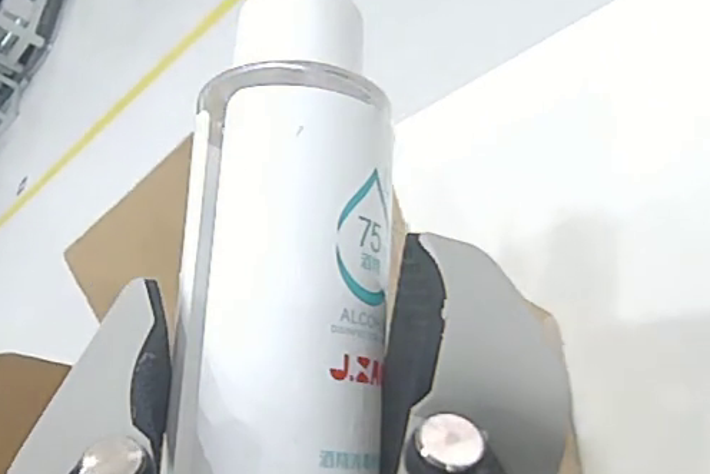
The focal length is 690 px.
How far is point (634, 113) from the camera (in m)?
0.467
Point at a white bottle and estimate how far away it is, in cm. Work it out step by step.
Location: (285, 261)
Edge pixels: (184, 250), (390, 261)
Apparent span = √((390 − 184)² + (261 − 250)²) = 206 px
True span ≈ 3.5 cm
Distance from the camera = focal length × true span ÷ apparent span = 690 × 3.5 ÷ 206 = 11.7 cm
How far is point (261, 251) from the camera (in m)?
0.112
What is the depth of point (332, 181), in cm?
11.5
